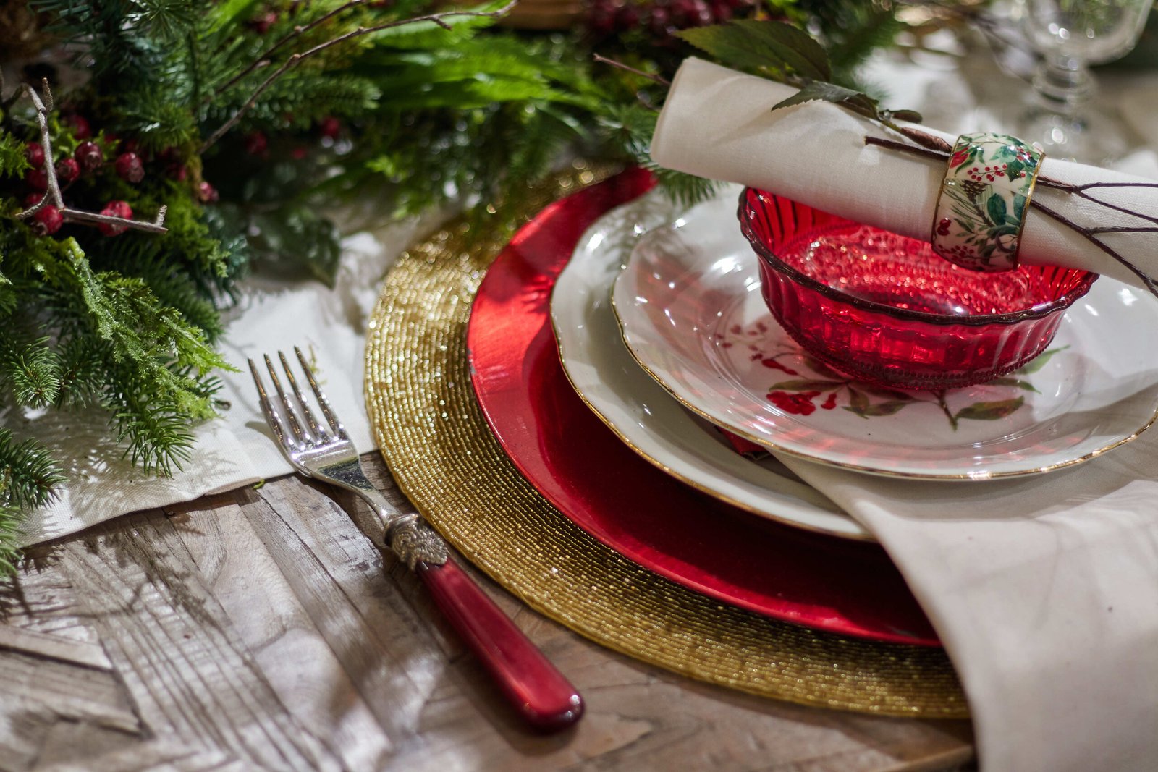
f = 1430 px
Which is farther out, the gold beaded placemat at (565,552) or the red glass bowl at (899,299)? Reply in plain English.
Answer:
Looks like the red glass bowl.
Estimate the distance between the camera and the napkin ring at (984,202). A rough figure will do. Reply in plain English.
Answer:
It's 21 inches away.
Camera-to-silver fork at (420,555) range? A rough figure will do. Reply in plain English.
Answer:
20 inches.
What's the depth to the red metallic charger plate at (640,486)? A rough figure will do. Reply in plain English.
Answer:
Approximately 21 inches.
